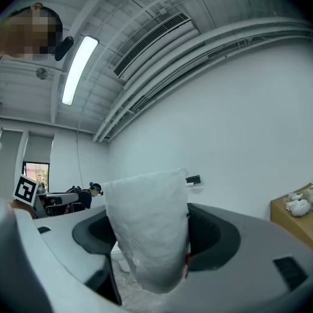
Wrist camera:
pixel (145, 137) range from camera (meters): 1.75
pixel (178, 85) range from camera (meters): 1.38
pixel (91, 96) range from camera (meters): 1.51
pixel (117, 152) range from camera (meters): 2.37
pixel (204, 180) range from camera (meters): 1.04
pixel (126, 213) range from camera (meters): 0.07
